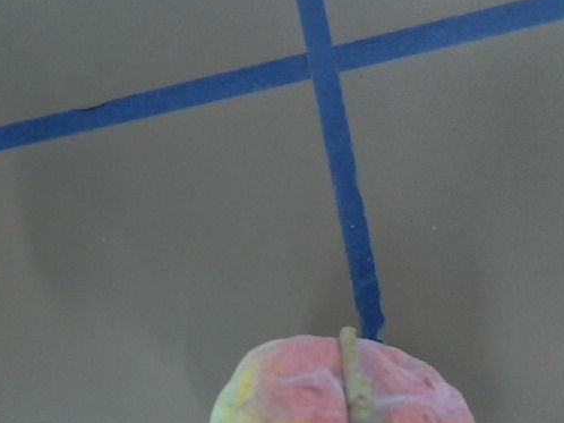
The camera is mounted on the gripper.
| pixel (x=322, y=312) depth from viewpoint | 20.2 cm |
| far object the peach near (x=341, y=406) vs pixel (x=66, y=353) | pixel (x=66, y=353) |
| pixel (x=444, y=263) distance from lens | 19.0 cm |
